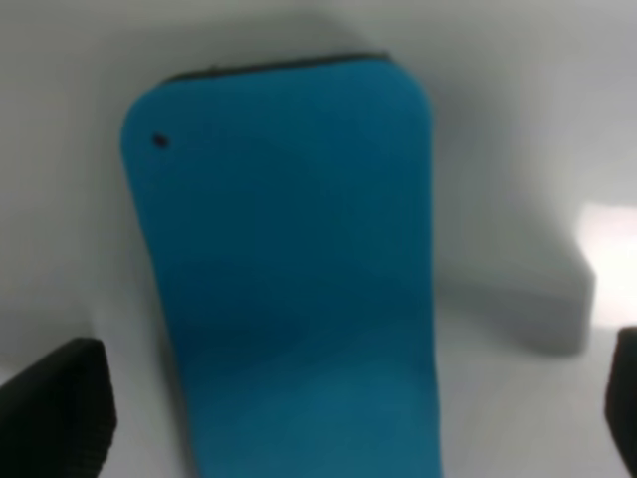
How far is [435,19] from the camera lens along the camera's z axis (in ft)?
0.321

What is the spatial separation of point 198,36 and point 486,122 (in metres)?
0.050

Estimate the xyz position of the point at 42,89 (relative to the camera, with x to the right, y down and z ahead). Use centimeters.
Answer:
(-4.6, -2.5, 10.3)

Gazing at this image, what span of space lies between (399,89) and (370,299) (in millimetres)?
37

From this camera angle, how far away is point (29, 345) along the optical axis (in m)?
0.119

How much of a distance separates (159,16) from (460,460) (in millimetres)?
103

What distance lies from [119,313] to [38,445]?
0.029 metres

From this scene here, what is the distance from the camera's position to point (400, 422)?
117 millimetres

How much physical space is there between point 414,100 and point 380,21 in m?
0.015

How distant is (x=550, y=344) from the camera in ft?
0.392

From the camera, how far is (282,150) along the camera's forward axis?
9.8cm

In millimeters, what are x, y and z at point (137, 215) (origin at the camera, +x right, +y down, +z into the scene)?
(-30, -3, 102)

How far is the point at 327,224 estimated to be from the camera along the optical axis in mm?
102

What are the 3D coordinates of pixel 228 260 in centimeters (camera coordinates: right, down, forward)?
(-1.5, 0.4, 10.5)

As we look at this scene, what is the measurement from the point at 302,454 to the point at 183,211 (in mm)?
54

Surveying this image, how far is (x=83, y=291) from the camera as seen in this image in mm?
115

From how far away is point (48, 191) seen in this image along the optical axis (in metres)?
0.109

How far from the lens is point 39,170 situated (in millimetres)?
108
